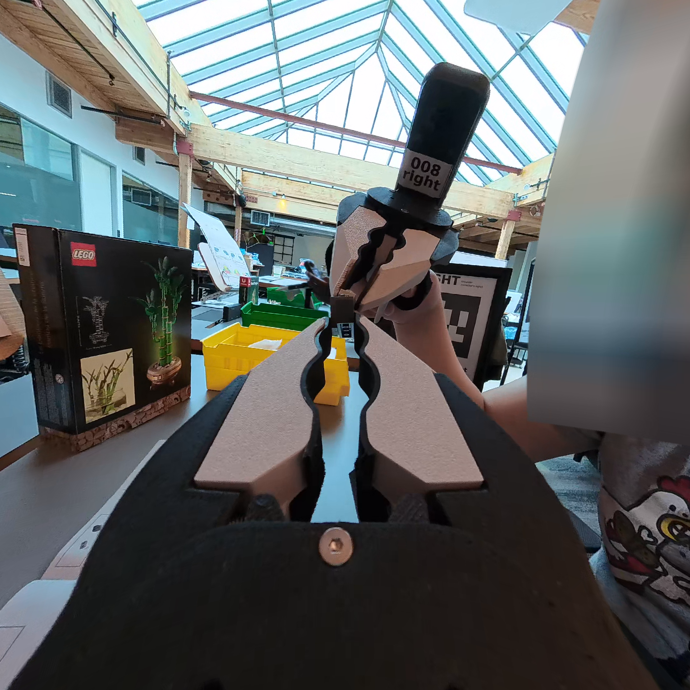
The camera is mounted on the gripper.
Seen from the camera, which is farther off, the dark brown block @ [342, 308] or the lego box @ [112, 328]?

lego box

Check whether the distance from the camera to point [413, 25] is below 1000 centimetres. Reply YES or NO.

YES

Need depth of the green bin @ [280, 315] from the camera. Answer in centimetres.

84.8

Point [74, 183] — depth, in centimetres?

486.1

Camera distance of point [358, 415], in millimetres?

567

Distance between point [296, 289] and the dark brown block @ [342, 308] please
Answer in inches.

60.2

